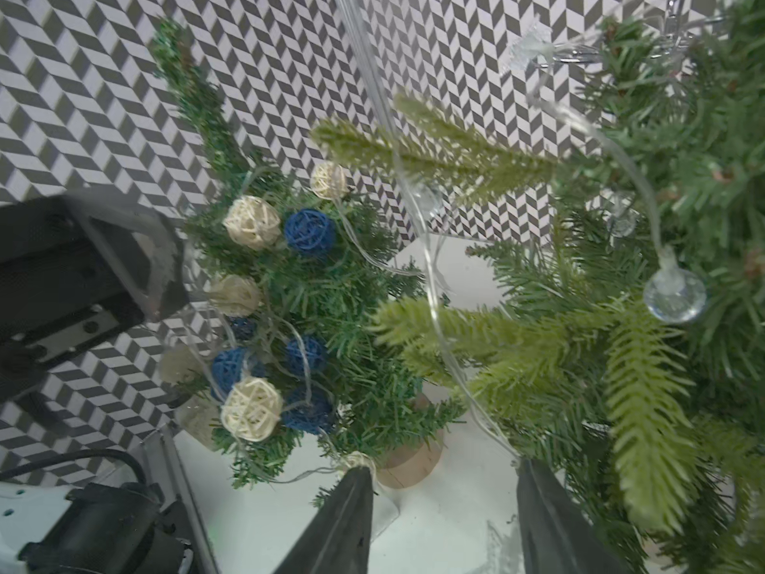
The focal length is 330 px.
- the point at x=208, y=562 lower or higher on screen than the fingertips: lower
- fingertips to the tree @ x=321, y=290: 16 centimeters
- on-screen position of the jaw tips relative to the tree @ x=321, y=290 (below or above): below
